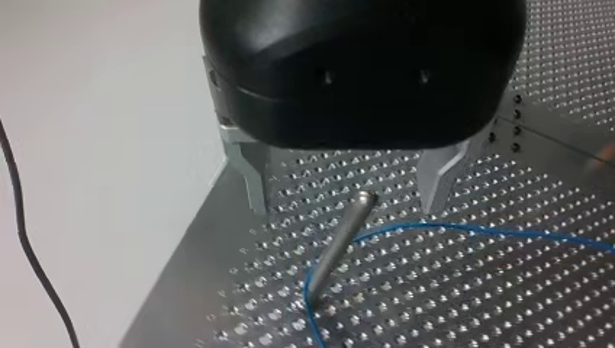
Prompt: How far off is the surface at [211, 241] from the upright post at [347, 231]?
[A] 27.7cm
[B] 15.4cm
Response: [B]

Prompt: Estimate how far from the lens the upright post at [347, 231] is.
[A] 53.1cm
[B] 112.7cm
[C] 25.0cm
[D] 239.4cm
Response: [C]

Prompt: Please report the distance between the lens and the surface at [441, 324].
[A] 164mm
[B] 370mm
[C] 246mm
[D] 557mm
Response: [B]

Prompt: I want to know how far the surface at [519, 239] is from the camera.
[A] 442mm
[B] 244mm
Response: [A]

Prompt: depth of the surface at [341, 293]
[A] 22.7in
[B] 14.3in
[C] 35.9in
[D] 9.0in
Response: [B]

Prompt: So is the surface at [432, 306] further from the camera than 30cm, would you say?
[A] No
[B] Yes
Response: [B]

